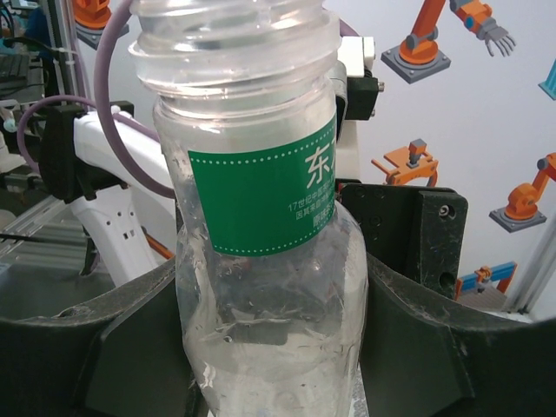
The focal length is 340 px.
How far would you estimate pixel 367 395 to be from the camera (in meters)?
0.11

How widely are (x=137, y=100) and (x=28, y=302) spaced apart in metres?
0.45

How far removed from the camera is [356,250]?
99 millimetres

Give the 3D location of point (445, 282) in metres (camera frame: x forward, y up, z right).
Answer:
(0.164, -0.037, 0.080)

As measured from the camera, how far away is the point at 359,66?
16.7 centimetres

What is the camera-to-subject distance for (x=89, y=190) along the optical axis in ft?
1.36

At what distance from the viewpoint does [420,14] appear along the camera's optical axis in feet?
1.88

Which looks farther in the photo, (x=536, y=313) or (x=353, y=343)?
(x=536, y=313)

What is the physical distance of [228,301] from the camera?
88 mm

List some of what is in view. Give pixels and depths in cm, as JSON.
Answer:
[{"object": "bottle", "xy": [260, 261], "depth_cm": 8.4}]

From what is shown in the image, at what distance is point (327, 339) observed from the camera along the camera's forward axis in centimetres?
9.2

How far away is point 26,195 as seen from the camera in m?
1.11

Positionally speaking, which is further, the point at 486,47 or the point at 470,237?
the point at 470,237

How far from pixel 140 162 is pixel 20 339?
321mm

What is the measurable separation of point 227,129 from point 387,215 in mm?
128

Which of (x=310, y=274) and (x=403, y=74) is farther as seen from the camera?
(x=403, y=74)

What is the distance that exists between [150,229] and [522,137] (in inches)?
31.57

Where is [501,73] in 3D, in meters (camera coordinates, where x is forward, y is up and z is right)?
(0.609, 0.241, 0.400)
